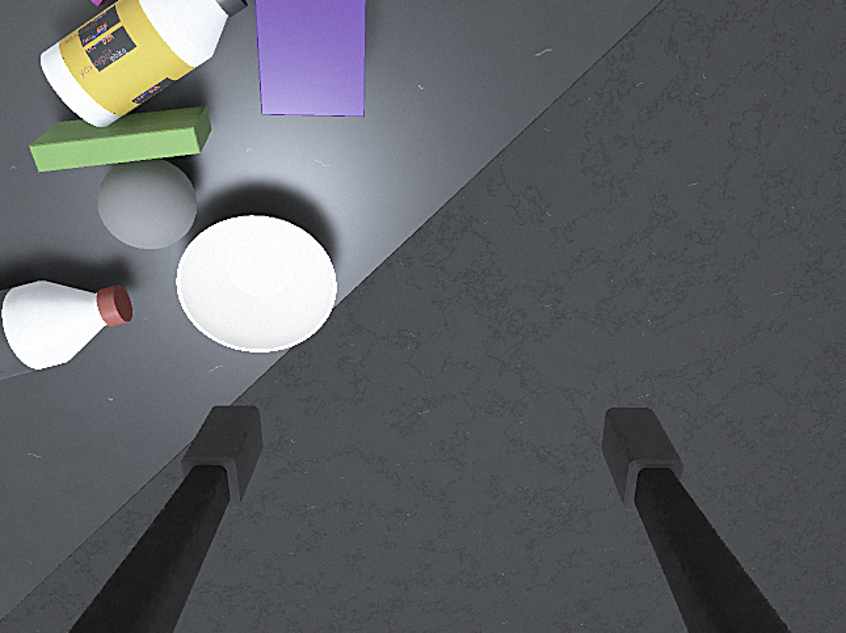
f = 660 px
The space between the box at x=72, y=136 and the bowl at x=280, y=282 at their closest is 58 millimeters.
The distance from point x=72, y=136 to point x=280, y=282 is 190 millimeters.
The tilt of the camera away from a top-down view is 32°.
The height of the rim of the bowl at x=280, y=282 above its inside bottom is 34 millimeters.
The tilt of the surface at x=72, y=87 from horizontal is 6°.
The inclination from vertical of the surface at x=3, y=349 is 84°.
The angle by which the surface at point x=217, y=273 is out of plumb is 52°.
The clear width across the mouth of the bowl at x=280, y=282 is 117 millimeters.
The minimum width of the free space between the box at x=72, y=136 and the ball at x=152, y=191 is 6 millimeters.
